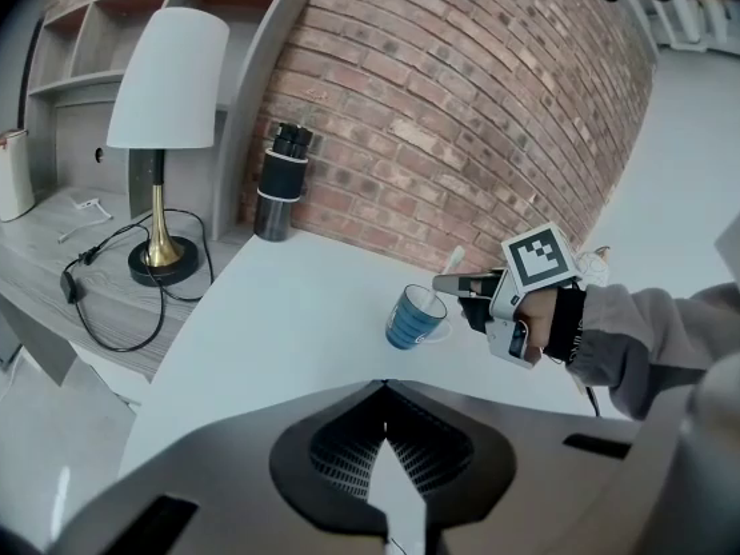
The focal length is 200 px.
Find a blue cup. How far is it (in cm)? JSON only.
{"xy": [415, 318], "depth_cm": 27.6}
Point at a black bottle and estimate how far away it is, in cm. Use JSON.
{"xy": [279, 182], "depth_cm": 33.7}
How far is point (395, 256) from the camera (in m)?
0.626
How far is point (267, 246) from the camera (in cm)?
39.5
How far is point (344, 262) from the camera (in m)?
0.485
